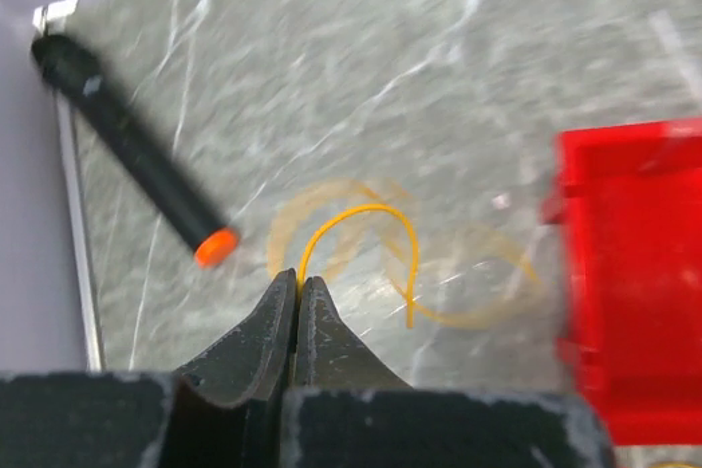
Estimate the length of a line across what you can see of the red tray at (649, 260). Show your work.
True size ≈ 17.9 cm
Edges: (657, 122), (657, 443)
Size in the image = 443 - 122 = 321 px
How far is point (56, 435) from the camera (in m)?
0.03
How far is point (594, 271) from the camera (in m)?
0.35
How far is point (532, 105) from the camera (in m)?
0.38
